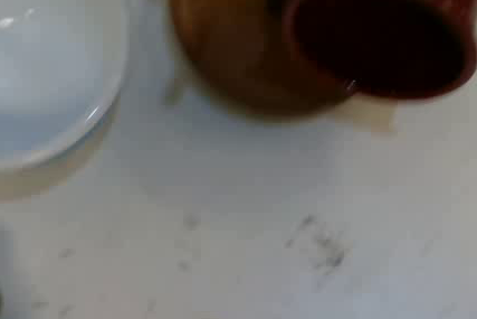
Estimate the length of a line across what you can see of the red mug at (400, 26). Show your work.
Physical size ≈ 9.2 cm
Endpoints: (283, 26), (475, 26)
Apparent size = 475 - 283 = 192 px
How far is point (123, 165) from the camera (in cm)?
41.4
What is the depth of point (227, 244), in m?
0.41
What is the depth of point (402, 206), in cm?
41.0
